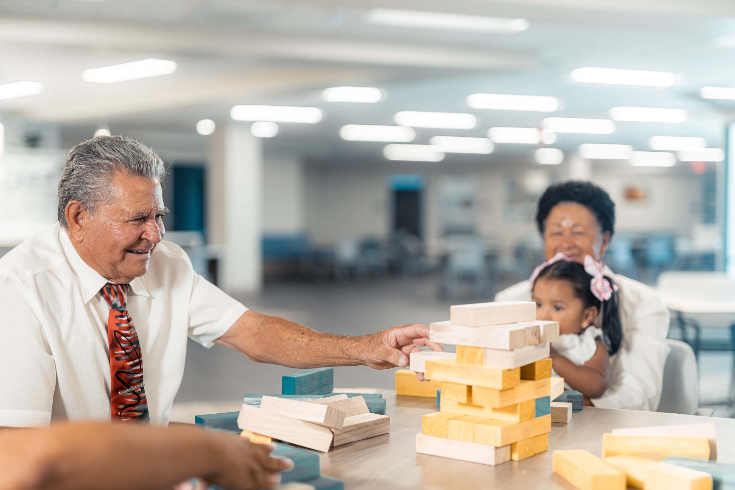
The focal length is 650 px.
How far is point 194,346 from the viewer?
714 cm

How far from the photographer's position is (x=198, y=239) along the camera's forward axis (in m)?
11.6

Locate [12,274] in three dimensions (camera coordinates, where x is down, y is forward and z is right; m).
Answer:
(0.07, 1.43, -0.78)

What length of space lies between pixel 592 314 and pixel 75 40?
554 centimetres

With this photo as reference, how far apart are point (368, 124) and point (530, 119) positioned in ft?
9.30

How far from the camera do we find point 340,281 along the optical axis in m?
14.4

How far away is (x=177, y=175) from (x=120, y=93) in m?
7.68

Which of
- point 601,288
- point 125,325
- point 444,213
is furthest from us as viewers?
point 444,213

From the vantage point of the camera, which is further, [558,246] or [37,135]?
[37,135]

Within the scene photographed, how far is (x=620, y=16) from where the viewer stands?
4.96 m

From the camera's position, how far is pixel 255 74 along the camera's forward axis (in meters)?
8.27

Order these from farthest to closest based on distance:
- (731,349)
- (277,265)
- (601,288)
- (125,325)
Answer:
(277,265), (731,349), (601,288), (125,325)

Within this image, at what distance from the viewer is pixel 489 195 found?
64.6ft

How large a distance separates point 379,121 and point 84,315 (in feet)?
33.3

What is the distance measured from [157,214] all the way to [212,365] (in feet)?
14.8

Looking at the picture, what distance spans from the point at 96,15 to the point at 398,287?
329 inches

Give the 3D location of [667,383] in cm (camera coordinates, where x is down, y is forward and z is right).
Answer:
(46, 215, 99)

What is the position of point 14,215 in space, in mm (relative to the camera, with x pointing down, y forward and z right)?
(-393, 8680, -4688)

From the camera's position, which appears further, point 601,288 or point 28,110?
point 28,110

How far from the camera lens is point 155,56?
6883 mm

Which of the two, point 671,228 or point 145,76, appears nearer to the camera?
point 145,76

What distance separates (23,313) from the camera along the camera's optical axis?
1.41 metres

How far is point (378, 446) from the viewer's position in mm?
1342
